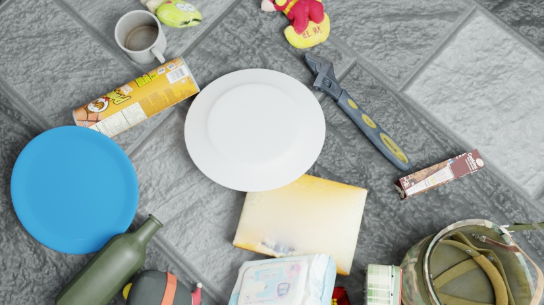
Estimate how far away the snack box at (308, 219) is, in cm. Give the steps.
Opposite edges: (243, 203), (359, 234)
Real span across the view: about 19.9 cm
Span in pixels = sqrt((359 - 243)^2 + (234 - 203)^2) = 120 px
Focal length: about 600 px
Distance = focal length * real span / span in pixels = 600 * 19.9 / 120 = 99.5 cm
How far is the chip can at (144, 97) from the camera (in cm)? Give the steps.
Opposite edges: (77, 125), (188, 68)
Real span across the view: about 22.4 cm
Span in pixels = sqrt((188 - 77)^2 + (125 - 68)^2) = 125 px
Distance = focal length * real span / span in pixels = 600 * 22.4 / 125 = 107.5 cm
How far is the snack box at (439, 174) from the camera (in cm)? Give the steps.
Opposite edges: (397, 190), (481, 157)
Real span across the view: about 15.3 cm
Span in pixels = sqrt((481 - 397)^2 + (190 - 157)^2) = 90 px
Distance = focal length * real span / span in pixels = 600 * 15.3 / 90 = 102.0 cm
